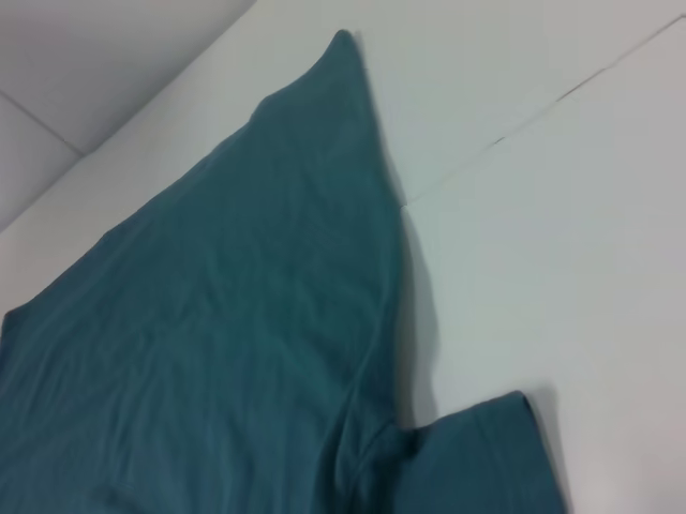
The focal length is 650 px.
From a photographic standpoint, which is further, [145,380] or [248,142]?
[248,142]

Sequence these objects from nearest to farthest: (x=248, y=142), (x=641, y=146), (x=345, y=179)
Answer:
1. (x=641, y=146)
2. (x=345, y=179)
3. (x=248, y=142)

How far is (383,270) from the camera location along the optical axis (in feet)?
1.26

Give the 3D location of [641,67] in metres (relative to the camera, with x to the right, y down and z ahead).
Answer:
(0.155, -0.102, 0.347)

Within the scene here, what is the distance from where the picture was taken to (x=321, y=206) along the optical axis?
0.47 meters

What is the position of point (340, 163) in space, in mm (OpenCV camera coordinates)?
(-6, -73, 487)

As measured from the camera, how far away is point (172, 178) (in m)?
0.71

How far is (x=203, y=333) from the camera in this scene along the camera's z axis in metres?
0.47

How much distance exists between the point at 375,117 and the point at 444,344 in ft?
0.76

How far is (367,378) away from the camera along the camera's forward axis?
33.6cm

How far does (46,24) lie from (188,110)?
245 mm

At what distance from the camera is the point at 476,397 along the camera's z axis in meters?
0.30

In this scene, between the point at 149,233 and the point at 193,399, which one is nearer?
the point at 193,399

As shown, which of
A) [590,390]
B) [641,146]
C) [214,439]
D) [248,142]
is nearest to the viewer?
[590,390]

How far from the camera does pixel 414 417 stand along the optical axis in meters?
0.31

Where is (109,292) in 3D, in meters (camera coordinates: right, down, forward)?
(-0.231, 0.032, 0.632)

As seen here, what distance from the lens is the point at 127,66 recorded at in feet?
3.04

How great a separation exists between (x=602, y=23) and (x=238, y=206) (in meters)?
0.31

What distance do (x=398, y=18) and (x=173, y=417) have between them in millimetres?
378

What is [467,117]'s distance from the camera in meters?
0.42

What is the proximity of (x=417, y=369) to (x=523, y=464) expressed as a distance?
0.251ft

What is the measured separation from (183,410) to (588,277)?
0.27 metres

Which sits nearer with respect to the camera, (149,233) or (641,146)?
(641,146)
